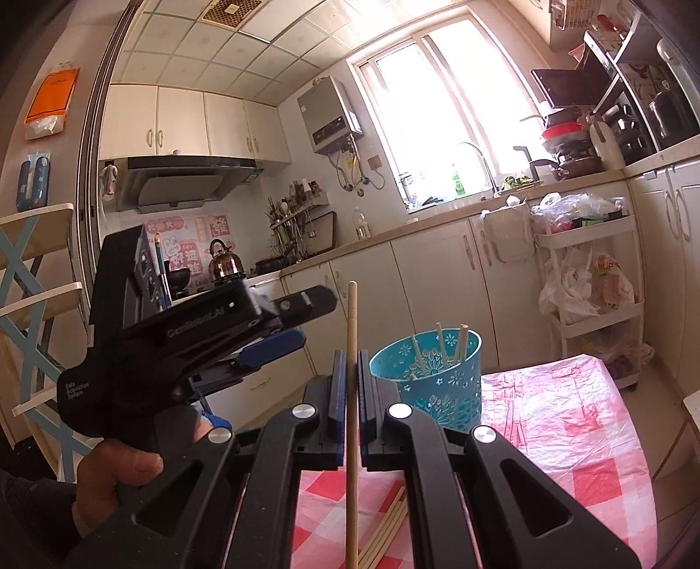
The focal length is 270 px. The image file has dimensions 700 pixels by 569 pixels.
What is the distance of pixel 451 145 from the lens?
4.876ft

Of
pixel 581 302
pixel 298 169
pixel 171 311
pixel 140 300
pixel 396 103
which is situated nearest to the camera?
pixel 171 311

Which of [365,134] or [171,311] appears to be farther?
[365,134]

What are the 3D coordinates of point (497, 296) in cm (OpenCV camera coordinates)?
(60.0, 1.2, 99.8)

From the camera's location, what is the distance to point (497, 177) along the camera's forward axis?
1351 millimetres

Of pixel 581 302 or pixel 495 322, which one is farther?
pixel 495 322

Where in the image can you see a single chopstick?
[351,420]

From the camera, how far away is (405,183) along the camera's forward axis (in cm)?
170.4

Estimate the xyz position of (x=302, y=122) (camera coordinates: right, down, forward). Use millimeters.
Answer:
(-409, -1433, 1909)

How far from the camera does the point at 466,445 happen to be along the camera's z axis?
0.222 ft

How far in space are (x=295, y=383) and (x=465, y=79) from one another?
2321 millimetres

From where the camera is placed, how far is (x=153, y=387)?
0.320ft

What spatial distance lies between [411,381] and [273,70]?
2.309 m

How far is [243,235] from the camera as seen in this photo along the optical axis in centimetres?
205.9

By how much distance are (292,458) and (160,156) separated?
5.532 ft

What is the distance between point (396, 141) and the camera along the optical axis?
167.0 cm

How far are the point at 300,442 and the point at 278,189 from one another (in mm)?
2368

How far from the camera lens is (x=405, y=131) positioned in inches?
63.52
